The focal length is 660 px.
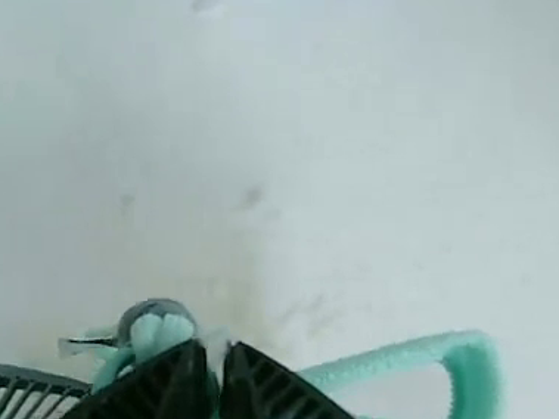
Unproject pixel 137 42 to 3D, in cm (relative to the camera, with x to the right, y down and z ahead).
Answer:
(-8.1, -9.6, 38.5)

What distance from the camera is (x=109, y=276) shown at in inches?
13.26

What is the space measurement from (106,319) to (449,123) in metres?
0.220

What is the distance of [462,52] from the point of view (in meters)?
0.408

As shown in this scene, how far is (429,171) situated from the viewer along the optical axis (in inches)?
14.92

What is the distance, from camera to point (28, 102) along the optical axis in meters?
0.364

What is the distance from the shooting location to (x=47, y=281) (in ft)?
1.089

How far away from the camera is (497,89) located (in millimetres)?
402

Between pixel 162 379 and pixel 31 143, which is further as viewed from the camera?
pixel 31 143

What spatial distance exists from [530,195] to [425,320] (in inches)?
3.80

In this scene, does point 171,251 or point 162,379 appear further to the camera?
point 171,251

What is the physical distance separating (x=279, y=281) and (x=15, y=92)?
17.9 centimetres

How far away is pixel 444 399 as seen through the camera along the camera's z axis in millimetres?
335

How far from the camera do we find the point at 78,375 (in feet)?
1.042

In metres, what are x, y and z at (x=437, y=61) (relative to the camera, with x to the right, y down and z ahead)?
(0.092, -0.087, 0.404)

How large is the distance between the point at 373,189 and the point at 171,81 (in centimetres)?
12.9
